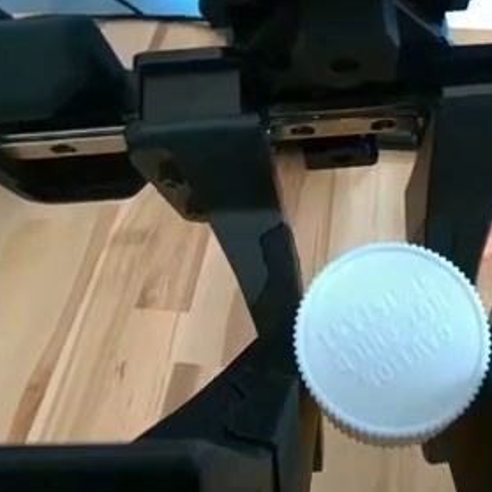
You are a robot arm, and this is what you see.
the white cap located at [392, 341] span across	0.026 metres
